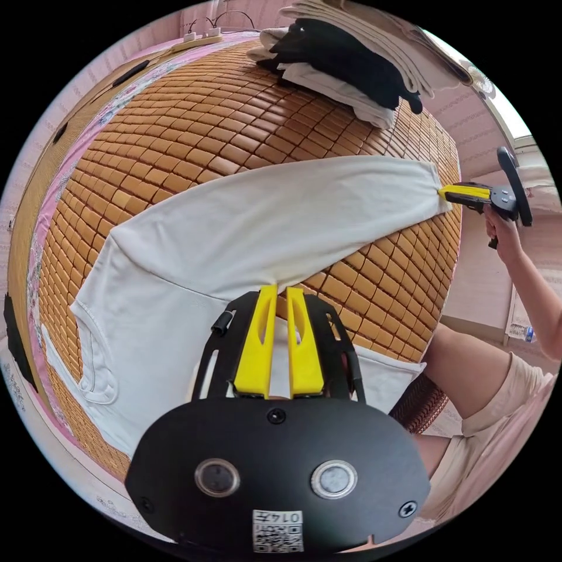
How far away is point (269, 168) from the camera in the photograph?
0.191m

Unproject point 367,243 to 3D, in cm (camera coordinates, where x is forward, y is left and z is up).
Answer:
(21.7, -12.4, 6.3)

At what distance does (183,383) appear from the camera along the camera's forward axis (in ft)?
0.638

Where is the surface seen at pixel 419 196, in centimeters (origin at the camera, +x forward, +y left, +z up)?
(22.7, -27.0, 17.8)

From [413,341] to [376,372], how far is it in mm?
100

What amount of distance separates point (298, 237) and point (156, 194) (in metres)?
0.208

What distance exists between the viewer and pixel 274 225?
0.201m

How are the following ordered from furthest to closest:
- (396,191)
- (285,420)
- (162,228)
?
(396,191) > (162,228) > (285,420)

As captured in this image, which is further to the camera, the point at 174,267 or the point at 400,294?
the point at 400,294

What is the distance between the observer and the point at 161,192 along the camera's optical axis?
0.166 meters

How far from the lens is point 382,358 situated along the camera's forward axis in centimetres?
24.0

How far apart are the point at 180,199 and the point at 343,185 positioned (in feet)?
0.751

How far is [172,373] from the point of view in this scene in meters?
0.190

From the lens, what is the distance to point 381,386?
0.851 ft

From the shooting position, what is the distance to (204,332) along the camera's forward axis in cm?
19.5

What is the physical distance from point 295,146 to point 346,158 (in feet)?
0.277

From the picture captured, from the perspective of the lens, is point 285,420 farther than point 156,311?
No

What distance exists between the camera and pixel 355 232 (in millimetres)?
214

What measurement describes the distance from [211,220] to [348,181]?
0.671ft

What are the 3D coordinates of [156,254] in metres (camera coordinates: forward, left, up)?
(0.170, 0.160, 0.041)

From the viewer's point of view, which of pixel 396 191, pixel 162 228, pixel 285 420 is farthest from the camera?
pixel 396 191

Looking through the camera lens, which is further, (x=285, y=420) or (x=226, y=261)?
(x=226, y=261)

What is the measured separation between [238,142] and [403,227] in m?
0.297
